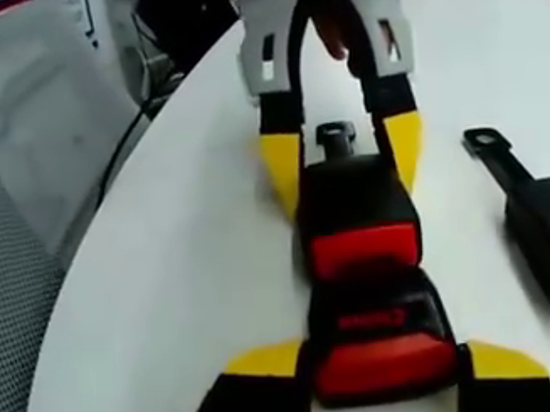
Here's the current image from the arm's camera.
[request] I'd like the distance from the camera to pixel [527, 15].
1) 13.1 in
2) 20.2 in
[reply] 2
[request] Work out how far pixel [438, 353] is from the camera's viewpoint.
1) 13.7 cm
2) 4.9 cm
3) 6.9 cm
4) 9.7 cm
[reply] 4
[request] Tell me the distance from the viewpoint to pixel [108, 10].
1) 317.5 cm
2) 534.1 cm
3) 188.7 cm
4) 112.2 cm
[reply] 3
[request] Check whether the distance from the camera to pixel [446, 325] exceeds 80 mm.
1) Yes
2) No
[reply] 1
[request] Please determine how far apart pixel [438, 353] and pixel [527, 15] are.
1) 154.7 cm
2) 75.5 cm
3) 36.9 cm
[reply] 2
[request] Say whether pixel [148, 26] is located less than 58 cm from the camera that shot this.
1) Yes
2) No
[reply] 2
